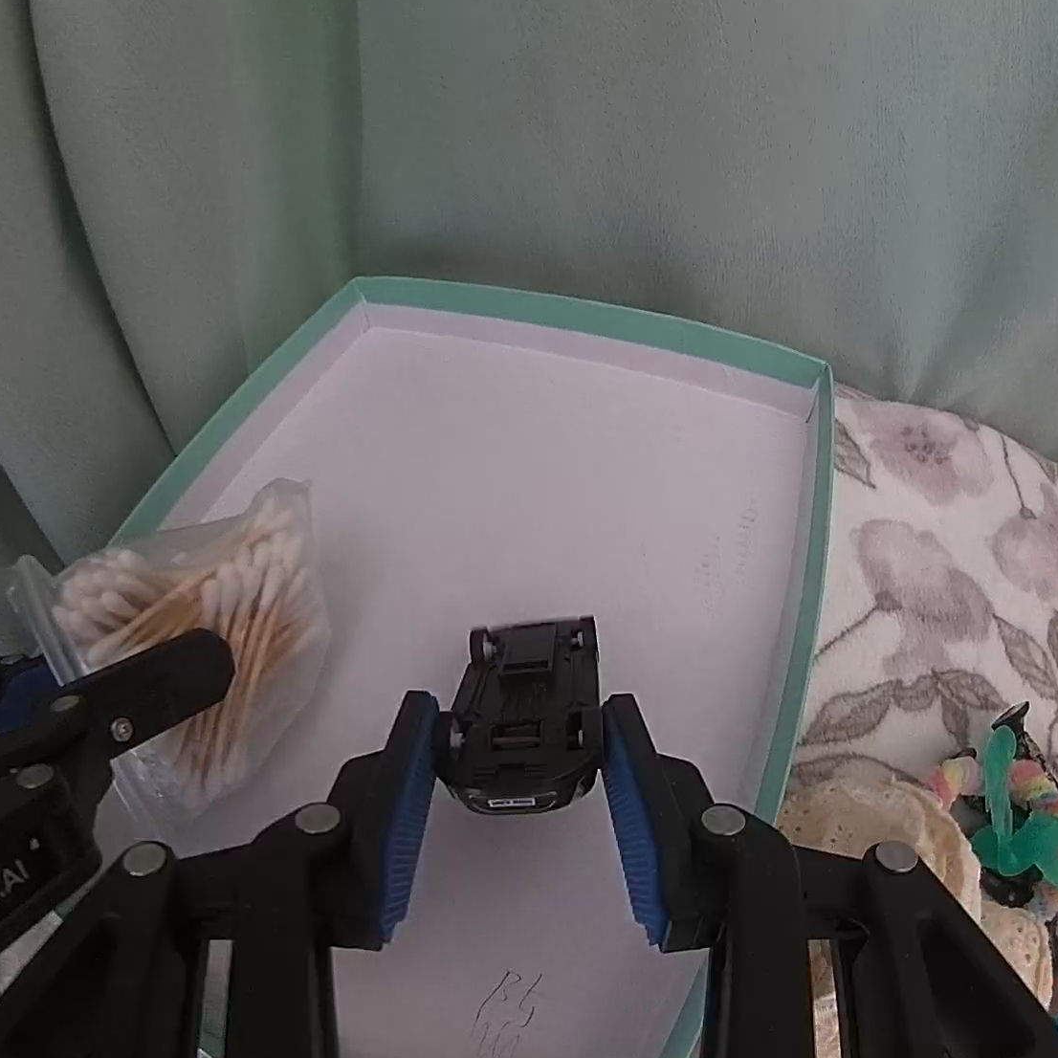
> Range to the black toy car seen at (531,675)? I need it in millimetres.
126
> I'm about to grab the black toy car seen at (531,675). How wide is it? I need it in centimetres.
3.2
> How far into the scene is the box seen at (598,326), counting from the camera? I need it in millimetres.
251
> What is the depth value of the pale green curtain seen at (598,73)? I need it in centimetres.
16.8
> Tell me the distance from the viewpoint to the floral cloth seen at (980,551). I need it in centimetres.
18.6
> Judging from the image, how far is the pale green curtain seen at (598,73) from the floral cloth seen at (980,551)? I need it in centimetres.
24.4
